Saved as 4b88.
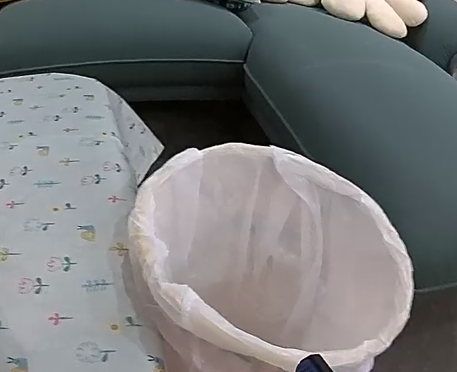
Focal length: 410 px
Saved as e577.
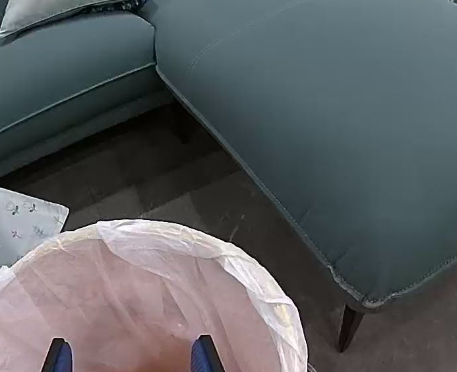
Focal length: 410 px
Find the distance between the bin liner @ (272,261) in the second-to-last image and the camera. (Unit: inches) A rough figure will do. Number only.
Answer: 19
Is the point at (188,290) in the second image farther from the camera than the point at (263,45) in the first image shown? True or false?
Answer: False
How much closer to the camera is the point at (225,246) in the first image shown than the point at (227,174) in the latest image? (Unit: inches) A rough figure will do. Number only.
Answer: 23
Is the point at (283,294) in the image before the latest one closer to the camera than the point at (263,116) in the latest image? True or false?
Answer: True
